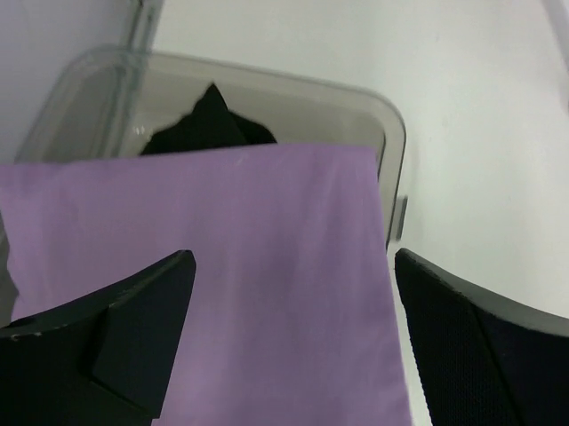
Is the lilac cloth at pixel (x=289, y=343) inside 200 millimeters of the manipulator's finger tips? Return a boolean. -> true
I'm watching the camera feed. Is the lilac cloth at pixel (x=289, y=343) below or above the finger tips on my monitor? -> below
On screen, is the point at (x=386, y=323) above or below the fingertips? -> below
